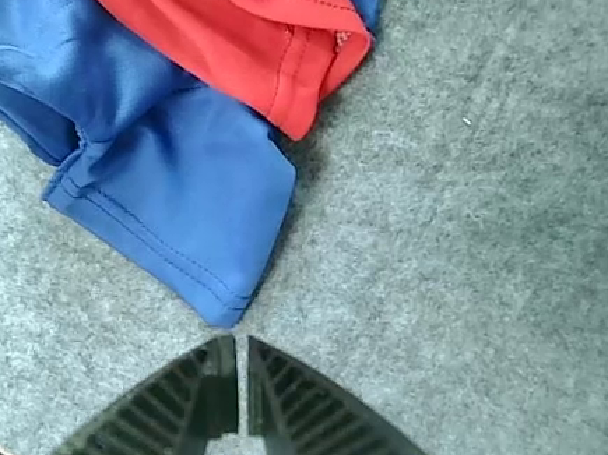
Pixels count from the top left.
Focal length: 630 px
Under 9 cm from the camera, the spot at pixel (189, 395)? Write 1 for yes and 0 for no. 0
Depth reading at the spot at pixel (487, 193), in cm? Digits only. 24.6
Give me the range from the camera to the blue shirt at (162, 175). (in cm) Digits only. 26.1
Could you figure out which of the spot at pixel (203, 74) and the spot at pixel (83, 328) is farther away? spot at pixel (83, 328)
